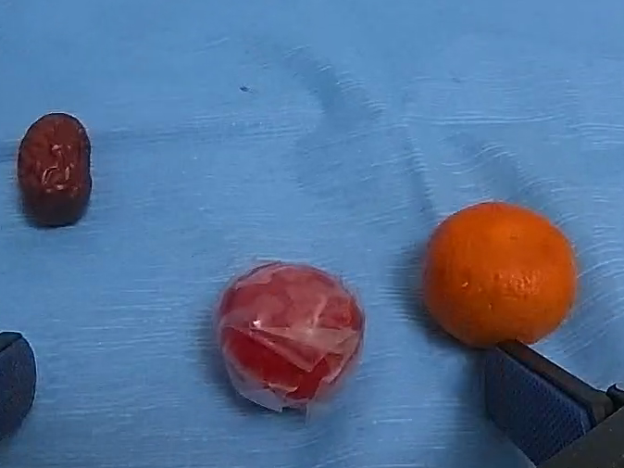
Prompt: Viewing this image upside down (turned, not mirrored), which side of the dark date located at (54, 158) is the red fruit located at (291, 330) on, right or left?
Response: Left

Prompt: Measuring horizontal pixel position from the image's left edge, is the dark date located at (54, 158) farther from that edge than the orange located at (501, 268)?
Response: No

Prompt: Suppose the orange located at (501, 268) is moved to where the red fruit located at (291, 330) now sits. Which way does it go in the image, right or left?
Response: Left

